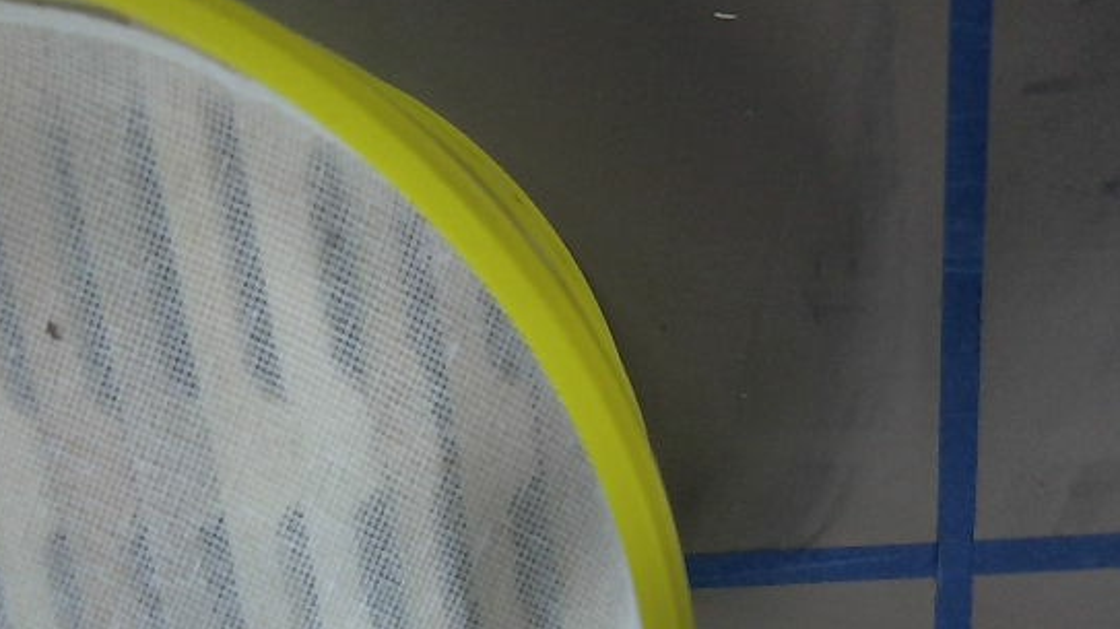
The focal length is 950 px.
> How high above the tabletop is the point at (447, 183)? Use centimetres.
~11.3 cm
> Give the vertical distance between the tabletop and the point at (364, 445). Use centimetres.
~8.5 cm
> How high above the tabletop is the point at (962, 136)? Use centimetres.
~0.0 cm
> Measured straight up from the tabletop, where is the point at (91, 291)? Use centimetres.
~8.4 cm
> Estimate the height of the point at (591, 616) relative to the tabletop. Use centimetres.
~9.1 cm
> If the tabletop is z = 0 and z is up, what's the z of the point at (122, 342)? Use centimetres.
~8.4 cm
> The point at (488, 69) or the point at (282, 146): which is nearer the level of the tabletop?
The point at (488, 69)
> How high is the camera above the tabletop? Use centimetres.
~24.0 cm
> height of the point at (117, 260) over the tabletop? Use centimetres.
~8.4 cm
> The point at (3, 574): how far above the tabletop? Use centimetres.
~8.4 cm
